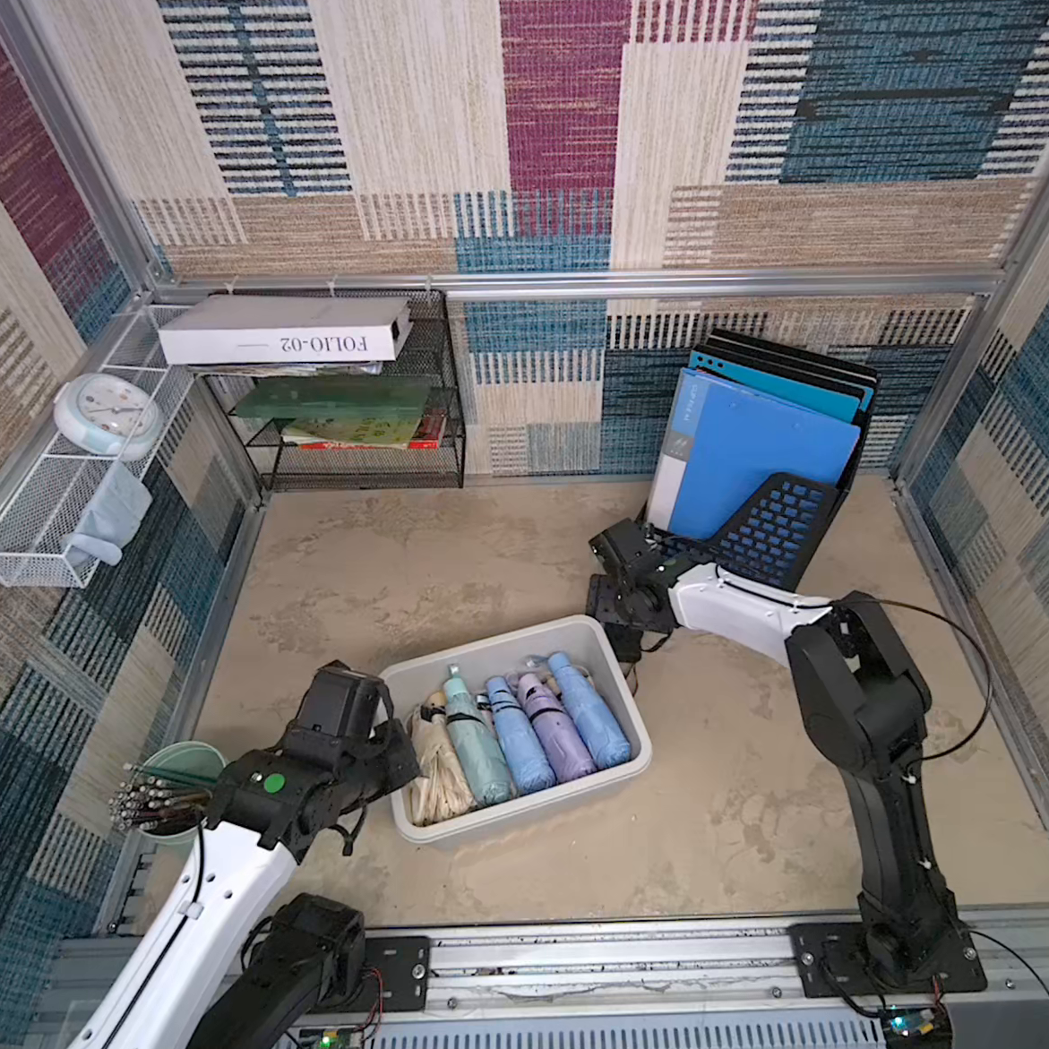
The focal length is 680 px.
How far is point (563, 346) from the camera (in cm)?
106.7
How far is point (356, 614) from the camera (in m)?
1.073
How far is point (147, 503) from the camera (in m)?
0.753
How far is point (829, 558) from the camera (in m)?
1.115
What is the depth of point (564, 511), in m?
1.193
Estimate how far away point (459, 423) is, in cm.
114.0
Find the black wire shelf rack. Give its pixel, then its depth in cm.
(397, 422), 104.3 cm
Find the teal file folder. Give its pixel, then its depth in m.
(698, 359), 0.960 m
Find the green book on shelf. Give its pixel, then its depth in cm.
(305, 407), 95.0 cm
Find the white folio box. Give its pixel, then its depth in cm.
(278, 339), 80.1 cm
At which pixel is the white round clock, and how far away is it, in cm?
(117, 416), 76.9 cm
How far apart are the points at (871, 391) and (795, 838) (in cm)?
58.4
